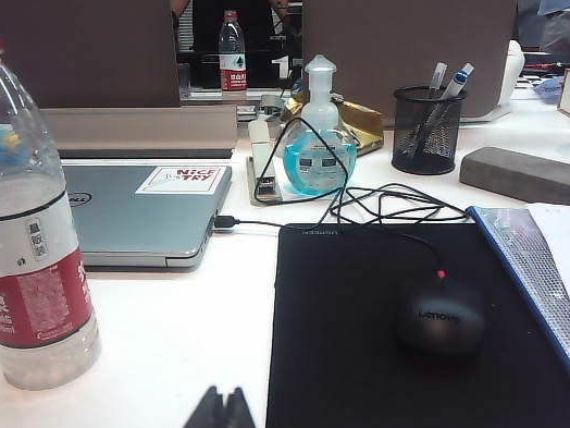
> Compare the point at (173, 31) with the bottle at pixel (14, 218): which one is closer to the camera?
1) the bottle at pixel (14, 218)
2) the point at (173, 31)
1
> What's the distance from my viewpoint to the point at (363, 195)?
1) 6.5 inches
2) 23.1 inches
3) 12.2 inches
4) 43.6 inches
2
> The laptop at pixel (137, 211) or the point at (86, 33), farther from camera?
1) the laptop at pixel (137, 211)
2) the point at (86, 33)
2
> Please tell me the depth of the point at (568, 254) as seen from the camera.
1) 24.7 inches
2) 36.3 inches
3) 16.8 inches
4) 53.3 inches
3
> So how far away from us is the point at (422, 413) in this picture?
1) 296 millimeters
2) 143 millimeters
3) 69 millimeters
1
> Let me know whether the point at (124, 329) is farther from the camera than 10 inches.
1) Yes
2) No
1
